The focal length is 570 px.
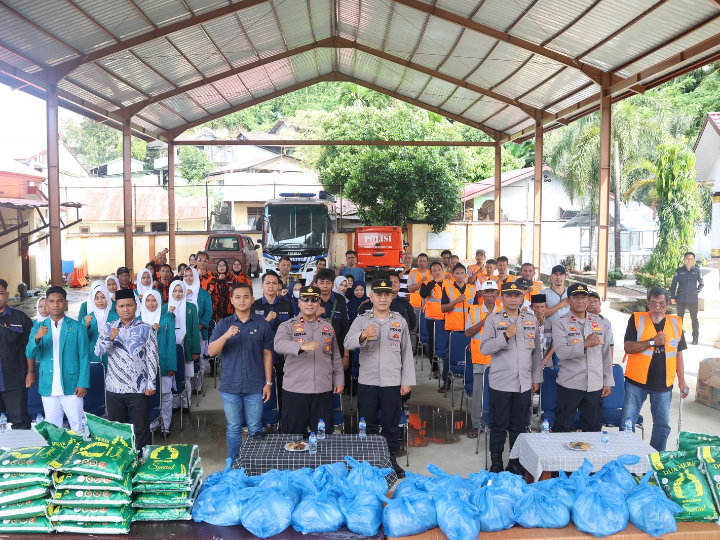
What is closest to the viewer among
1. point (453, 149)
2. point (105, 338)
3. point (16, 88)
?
point (105, 338)

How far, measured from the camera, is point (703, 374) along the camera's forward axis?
7.53m

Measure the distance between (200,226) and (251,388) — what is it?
2824 cm

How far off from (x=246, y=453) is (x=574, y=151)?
2216 centimetres

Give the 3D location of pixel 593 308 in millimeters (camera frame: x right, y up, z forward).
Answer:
(2230, -365, 5460)

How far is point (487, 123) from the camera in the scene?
20677 millimetres

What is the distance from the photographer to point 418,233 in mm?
26016

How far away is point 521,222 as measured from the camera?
27.1 m

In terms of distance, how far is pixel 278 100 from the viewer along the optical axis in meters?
56.9

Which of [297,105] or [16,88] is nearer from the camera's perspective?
[16,88]

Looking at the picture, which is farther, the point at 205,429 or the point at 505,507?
the point at 205,429

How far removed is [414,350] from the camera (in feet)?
33.9

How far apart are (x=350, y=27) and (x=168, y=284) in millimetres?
10371

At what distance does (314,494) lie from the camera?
9.13 feet

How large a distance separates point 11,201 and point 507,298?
614 inches

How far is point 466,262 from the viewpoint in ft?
81.0

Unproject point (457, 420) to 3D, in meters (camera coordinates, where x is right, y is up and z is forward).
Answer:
(1.16, -1.78, 6.77)

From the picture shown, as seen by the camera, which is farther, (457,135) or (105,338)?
(457,135)

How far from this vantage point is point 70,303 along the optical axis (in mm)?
17411

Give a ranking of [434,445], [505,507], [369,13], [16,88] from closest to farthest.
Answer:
1. [505,507]
2. [434,445]
3. [16,88]
4. [369,13]

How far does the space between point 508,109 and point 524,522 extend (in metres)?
17.1

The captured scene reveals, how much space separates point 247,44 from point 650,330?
13.5 m

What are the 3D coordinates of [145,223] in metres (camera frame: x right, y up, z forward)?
(-11.10, 2.42, 29.69)
